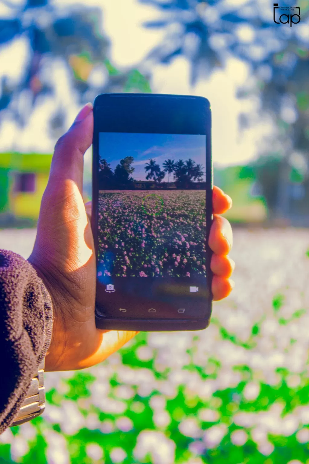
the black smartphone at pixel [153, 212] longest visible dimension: 14 centimeters
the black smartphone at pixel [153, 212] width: 7 centimeters
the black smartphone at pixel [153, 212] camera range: 41 centimeters
